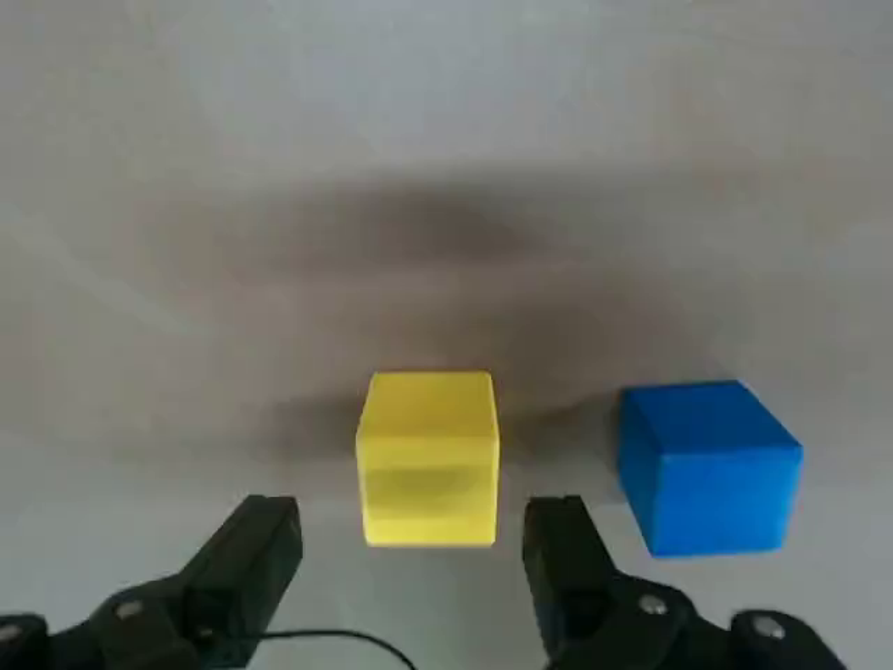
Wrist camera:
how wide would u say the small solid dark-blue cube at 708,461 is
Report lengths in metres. 0.067 m
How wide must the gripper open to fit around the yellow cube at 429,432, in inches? 1.9 in
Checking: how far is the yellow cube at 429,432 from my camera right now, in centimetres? 18.3 cm
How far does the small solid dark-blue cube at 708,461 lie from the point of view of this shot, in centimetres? 18.3 cm
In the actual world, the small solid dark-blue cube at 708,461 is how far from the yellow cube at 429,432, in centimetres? 9.6 cm
